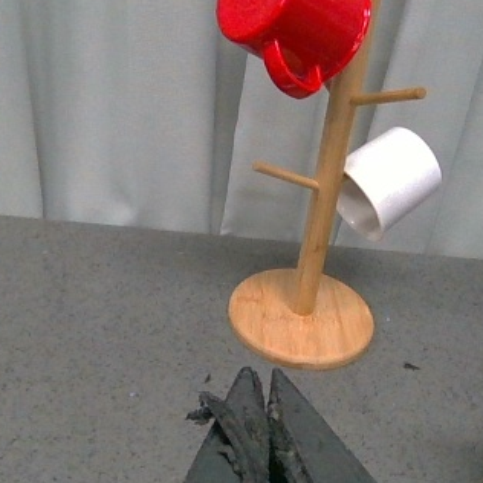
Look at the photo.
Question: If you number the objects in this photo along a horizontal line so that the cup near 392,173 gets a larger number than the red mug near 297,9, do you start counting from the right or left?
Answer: left

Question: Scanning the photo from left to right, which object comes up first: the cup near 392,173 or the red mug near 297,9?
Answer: the red mug

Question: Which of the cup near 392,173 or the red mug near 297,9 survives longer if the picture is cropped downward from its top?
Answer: the cup

